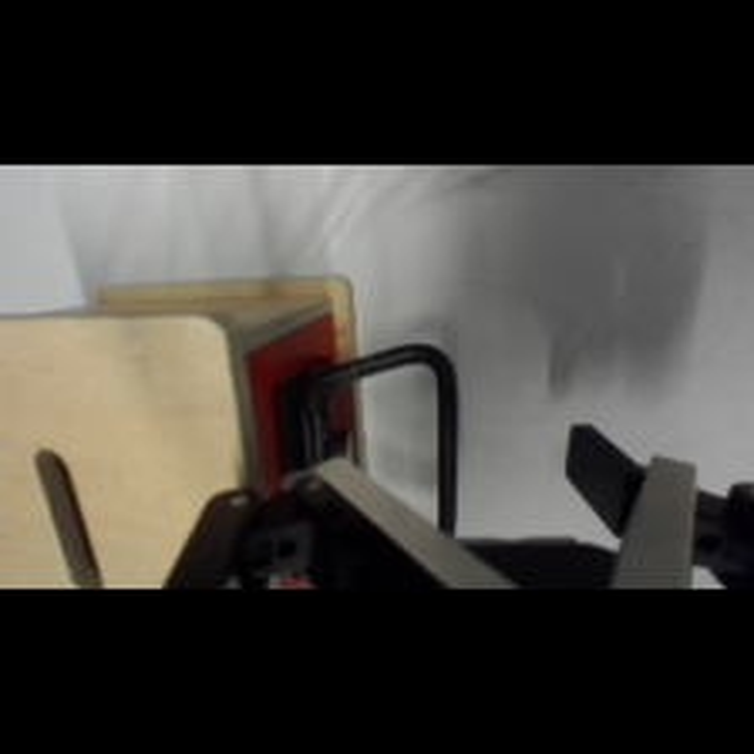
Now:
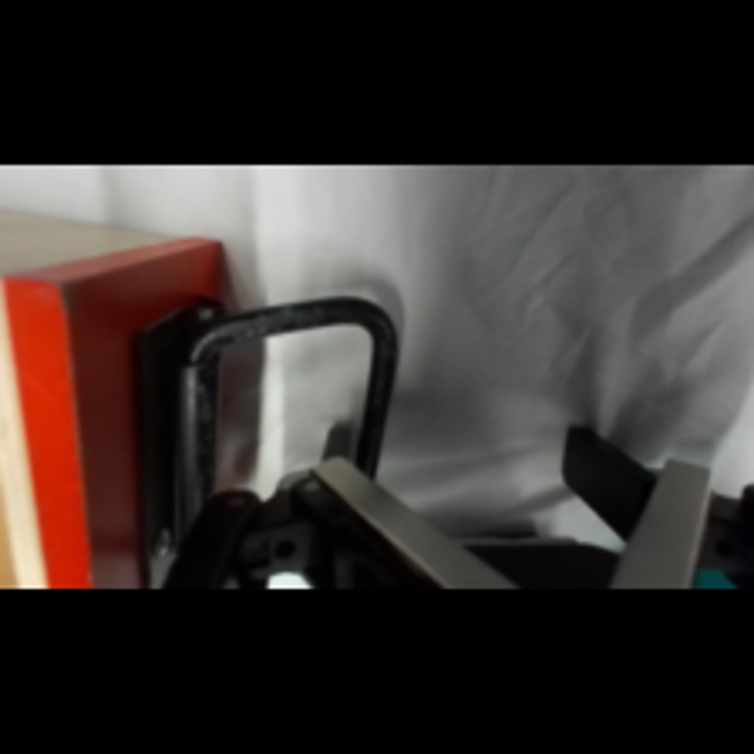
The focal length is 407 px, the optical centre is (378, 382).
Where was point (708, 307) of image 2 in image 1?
out of view
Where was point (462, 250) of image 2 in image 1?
out of view
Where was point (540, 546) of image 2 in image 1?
on the gripper
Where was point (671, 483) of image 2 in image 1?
on the gripper
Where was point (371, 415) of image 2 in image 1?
moved
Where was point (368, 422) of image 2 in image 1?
moved
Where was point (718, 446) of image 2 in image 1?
out of view
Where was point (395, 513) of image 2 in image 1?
on the gripper
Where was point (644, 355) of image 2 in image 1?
out of view
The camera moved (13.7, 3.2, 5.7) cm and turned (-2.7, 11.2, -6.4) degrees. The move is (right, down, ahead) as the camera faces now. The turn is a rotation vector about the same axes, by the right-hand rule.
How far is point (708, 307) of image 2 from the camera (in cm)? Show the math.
Match in image 1: out of view, so can't triangulate
Estimated depth ~ 12.5 cm
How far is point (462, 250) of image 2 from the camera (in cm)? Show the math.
Match in image 1: out of view, so can't triangulate
Estimated depth ~ 12.8 cm
